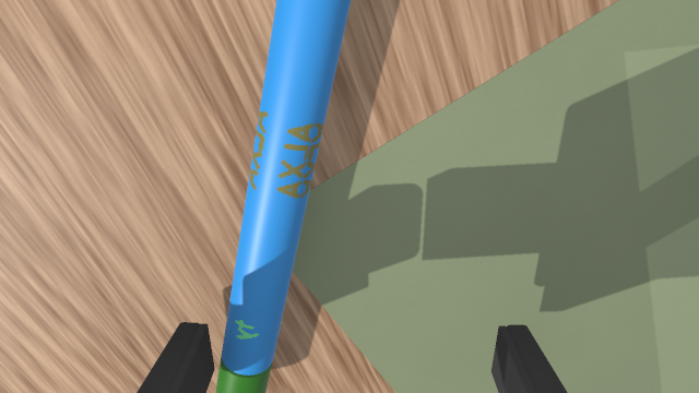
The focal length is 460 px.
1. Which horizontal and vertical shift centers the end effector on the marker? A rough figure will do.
The offset is 0.02m to the left and 0.05m up.
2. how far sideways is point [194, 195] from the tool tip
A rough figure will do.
0.04m to the left, more or less.
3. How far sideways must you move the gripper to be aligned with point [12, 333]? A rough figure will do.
0.10m to the left to line up with point [12, 333].
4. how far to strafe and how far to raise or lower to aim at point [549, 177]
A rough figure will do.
0.05m to the right and 0.04m up, roughly.
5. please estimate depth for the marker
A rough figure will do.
The depth is 0.10m.
